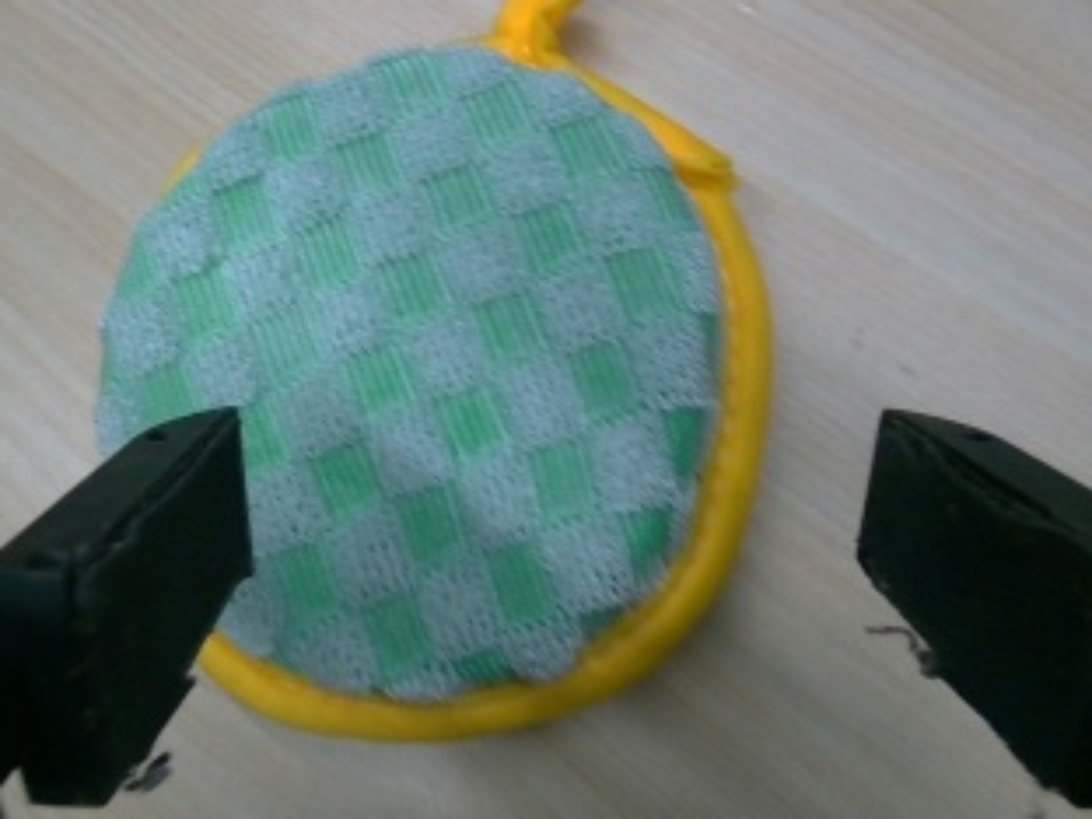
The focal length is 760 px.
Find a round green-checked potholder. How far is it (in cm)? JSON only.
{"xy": [432, 383], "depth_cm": 11.7}
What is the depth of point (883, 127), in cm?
14.7
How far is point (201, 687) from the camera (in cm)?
14.2
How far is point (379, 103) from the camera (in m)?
0.128
